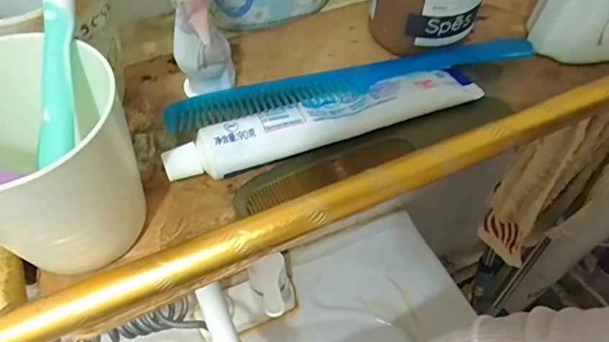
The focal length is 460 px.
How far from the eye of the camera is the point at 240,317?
63.6 centimetres

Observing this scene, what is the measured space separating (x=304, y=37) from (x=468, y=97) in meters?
0.11

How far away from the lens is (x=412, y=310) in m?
0.69

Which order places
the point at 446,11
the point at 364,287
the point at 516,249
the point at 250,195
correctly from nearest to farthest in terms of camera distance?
the point at 250,195, the point at 446,11, the point at 516,249, the point at 364,287

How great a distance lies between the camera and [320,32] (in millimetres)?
307

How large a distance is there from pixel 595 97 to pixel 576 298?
1.11m

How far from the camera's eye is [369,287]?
70.3cm

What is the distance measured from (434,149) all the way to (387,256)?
1.687 feet

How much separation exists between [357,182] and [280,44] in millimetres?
125

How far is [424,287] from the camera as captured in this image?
704 mm

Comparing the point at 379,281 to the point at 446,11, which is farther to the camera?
the point at 379,281

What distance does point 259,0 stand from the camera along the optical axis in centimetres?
29.8

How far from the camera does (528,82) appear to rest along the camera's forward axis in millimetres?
285

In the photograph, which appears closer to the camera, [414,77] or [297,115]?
[297,115]

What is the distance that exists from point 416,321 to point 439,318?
35 millimetres

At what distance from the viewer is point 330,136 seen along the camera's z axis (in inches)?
9.41

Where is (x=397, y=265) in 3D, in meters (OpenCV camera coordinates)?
(0.145, 0.147, 0.718)

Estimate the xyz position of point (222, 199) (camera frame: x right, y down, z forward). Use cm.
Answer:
(-4.2, 1.4, 23.5)

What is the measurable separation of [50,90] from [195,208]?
85mm

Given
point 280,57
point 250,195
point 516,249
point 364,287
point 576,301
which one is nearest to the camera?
point 250,195

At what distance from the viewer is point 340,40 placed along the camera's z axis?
30.5 cm

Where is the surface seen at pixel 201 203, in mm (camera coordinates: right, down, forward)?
(-52, 17, 234)
